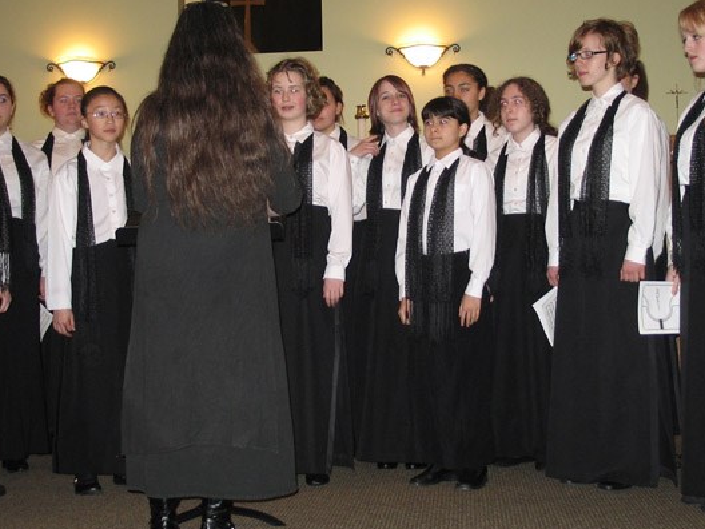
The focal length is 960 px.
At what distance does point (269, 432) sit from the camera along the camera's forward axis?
9.52ft

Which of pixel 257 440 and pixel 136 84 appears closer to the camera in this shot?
pixel 257 440

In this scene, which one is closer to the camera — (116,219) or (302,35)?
(116,219)

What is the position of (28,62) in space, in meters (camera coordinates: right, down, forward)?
(-2.62, -1.64, 7.88)

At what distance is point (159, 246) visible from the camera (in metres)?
2.88

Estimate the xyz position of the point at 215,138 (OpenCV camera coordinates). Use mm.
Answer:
(-395, -365, 2799)

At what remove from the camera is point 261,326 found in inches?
115

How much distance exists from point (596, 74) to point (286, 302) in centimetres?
160

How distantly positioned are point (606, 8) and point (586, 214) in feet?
13.4

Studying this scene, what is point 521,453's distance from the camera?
14.2ft

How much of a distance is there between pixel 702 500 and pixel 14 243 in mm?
3101

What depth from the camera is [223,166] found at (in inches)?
110

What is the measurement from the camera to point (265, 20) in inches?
325

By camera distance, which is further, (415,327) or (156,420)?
(415,327)

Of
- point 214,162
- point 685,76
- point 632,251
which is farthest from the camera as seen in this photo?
point 685,76

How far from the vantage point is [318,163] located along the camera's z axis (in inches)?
164

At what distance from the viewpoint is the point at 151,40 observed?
7.74 meters

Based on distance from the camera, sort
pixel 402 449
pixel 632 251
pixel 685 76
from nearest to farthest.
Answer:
1. pixel 632 251
2. pixel 402 449
3. pixel 685 76

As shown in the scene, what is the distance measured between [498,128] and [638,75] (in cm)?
101

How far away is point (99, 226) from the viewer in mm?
4113

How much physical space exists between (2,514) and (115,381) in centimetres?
69

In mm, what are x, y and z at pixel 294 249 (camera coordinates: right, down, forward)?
(-246, -66, 4112)

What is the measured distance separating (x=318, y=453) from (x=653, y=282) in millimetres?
1563
